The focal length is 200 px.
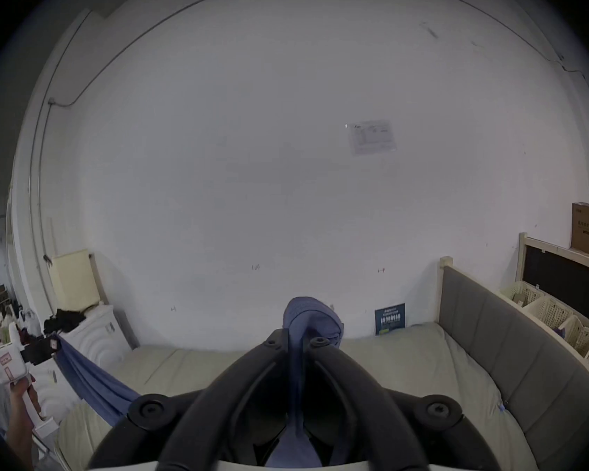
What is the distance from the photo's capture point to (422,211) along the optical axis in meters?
0.845

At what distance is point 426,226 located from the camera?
85.1 cm

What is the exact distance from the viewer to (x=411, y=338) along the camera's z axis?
30.54 inches

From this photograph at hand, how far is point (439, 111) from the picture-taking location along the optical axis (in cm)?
74.5

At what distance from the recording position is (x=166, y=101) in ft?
2.916

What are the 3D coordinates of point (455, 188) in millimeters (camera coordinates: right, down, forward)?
(837, -260, 800)

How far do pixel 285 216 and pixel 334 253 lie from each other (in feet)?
0.938

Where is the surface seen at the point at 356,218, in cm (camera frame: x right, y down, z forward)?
(29.0, -8.1, 89.1)

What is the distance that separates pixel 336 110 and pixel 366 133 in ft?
0.597

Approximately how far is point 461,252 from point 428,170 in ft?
1.570

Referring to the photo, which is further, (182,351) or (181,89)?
(182,351)

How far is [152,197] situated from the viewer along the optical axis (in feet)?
3.203

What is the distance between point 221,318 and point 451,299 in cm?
121.3

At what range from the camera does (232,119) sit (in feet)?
2.879

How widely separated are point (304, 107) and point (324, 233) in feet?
2.045

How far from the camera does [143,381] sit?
0.671 metres

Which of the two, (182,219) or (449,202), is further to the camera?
(182,219)

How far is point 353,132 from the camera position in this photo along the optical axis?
836 millimetres

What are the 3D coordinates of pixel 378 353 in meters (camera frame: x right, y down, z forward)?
(0.393, 0.542, 0.752)

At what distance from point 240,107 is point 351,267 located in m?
0.980
